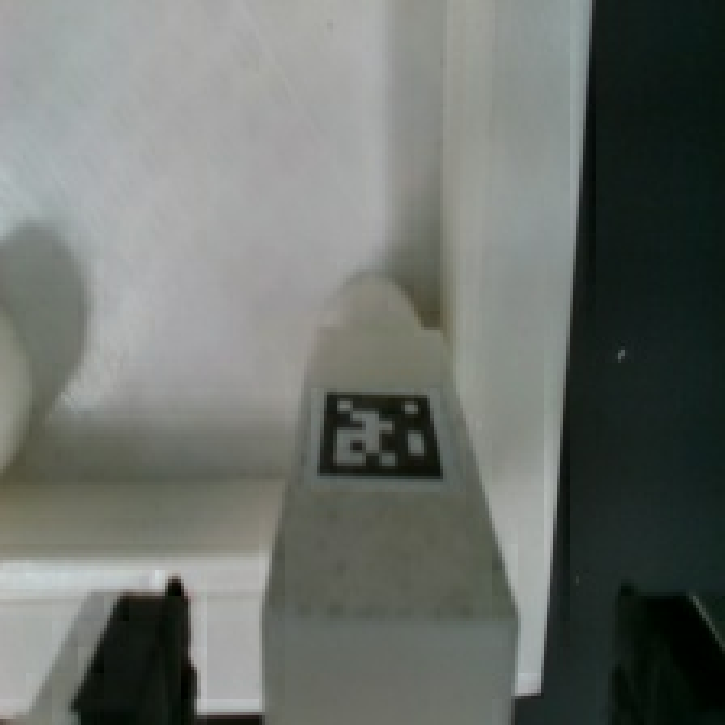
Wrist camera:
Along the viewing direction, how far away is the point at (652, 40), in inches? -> About 5.5 in
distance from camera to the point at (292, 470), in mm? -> About 82 mm
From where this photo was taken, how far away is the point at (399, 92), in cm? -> About 13.8 cm
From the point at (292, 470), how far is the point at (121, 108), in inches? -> About 3.5 in
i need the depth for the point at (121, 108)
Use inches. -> About 5.4 in
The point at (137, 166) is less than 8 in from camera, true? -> Yes
